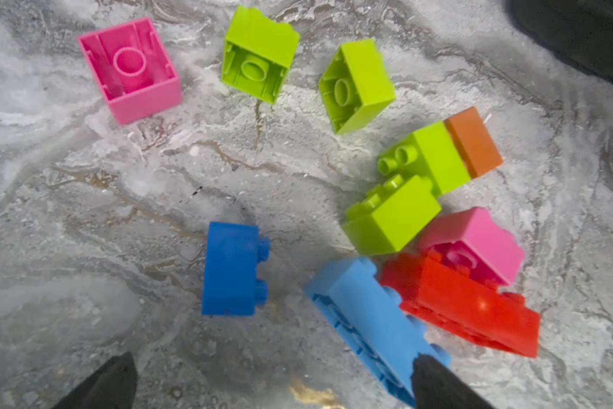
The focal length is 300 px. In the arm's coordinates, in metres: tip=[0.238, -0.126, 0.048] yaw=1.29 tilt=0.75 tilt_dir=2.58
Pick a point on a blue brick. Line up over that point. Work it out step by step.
Blue brick: at (233, 291)
Going straight down, the gripper lands at: (249, 347)
Gap right in the picture ≈ -0.012 m
Gap up in the picture ≈ 0.025 m
Picture right, in the arm's axes = (cos(yaw), sin(yaw)) = (cos(1.29), sin(1.29)) = (0.277, 0.961)
Picture up, in the arm's axes = (-sin(yaw), cos(yaw)) = (-0.961, 0.277)
Move = gap right · picture right + gap up · picture up = -0.012 · (0.277, 0.961) + 0.025 · (-0.961, 0.277) = (-0.027, -0.005) m
Goal = tip + move = (0.238, -0.126) + (-0.027, -0.005) = (0.211, -0.131) m
Distance to move = √((-0.027)² + (-0.005)²) = 0.027 m
Lined up before moving (within 0.02 m)? 0.027 ≥ 0.02, so no
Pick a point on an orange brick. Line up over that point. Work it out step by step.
Orange brick: at (471, 138)
Going straight down, the gripper lands at: (249, 347)
Gap right in the picture ≈ 0.106 m
Gap up in the picture ≈ 0.093 m
Picture right, in the arm's axes = (cos(yaw), sin(yaw)) = (cos(1.29), sin(1.29)) = (0.277, 0.961)
Picture up, in the arm's axes = (-sin(yaw), cos(yaw)) = (-0.961, 0.277)
Move = gap right · picture right + gap up · picture up = 0.106 · (0.277, 0.961) + 0.093 · (-0.961, 0.277) = (-0.060, 0.128) m
Goal = tip + move = (0.238, -0.126) + (-0.060, 0.128) = (0.178, 0.002) m
Distance to move = √((-0.060)² + 0.128²) = 0.141 m
Lined up before moving (within 0.02 m)? 0.141 ≥ 0.02, so no
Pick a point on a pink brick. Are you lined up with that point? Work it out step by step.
Pink brick: at (125, 51)
Going straight down, the gripper lands at: (249, 347)
Gap right in the picture ≈ -0.060 m
Gap up in the picture ≈ 0.118 m
Picture right, in the arm's axes = (cos(yaw), sin(yaw)) = (cos(1.29), sin(1.29)) = (0.277, 0.961)
Picture up, in the arm's axes = (-sin(yaw), cos(yaw)) = (-0.961, 0.277)
Move = gap right · picture right + gap up · picture up = -0.060 · (0.277, 0.961) + 0.118 · (-0.961, 0.277) = (-0.130, -0.025) m
Goal = tip + move = (0.238, -0.126) + (-0.130, -0.025) = (0.108, -0.151) m
Distance to move = √((-0.130)² + (-0.025)²) = 0.132 m
Lined up (within 0.02 m)? 0.132 ≥ 0.02, so no
